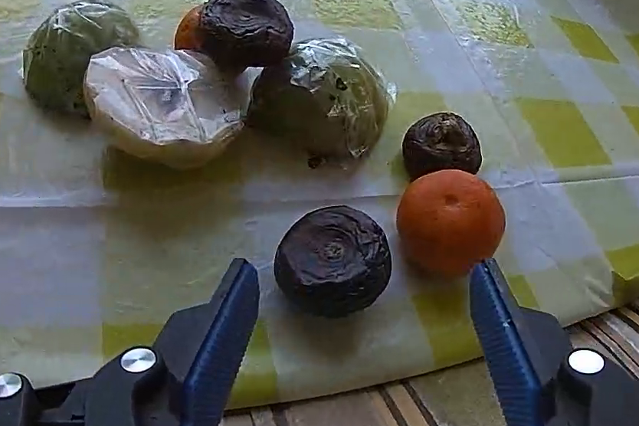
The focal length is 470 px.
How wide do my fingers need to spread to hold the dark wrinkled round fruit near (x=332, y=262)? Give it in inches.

1.5 in

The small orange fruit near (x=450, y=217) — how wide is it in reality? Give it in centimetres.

4.1 cm

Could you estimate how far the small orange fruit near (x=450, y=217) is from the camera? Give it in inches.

6.5 in

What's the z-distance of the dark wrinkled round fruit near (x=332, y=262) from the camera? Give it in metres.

0.149 m

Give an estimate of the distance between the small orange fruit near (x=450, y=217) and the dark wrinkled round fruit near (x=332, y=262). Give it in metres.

0.046 m

